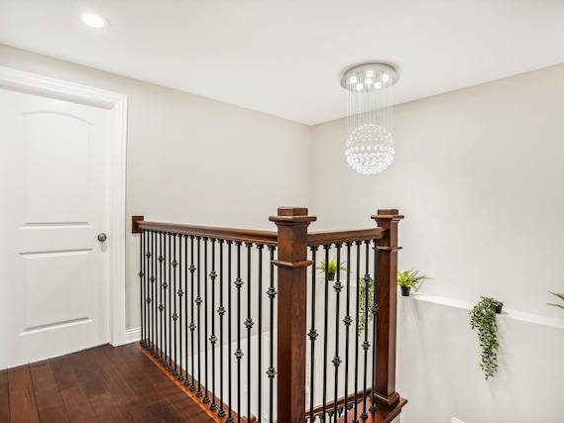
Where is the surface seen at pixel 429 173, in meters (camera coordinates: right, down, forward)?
(1.43, -0.36, 3.17)

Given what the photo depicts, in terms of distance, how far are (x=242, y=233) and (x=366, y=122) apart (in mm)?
2507

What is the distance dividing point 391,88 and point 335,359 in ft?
7.72

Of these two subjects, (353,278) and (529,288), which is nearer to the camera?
(529,288)

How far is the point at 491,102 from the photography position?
9.09 ft

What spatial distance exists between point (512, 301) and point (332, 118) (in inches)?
100

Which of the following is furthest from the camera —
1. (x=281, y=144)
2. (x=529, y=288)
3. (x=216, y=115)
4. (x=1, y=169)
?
(x=281, y=144)

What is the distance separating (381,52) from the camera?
226cm

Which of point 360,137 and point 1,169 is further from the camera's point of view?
point 360,137

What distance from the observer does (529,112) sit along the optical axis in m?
2.58

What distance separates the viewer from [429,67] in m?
2.50

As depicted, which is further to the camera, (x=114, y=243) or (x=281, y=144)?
(x=281, y=144)

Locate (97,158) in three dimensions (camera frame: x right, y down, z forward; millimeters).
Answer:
(-1456, -422, 2544)

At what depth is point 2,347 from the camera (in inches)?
85.3

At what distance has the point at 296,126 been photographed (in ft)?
13.4

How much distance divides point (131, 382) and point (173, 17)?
2225mm

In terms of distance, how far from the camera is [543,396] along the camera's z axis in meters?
2.40

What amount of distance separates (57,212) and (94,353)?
109 centimetres

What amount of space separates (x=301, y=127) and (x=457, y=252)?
2.29m

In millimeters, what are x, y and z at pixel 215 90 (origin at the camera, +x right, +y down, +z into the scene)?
(-612, -1111, 2980)

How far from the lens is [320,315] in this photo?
148 inches

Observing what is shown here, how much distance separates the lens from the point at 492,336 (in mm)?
2586

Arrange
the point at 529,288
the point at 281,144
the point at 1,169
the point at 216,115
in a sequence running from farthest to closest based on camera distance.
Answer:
the point at 281,144, the point at 216,115, the point at 529,288, the point at 1,169
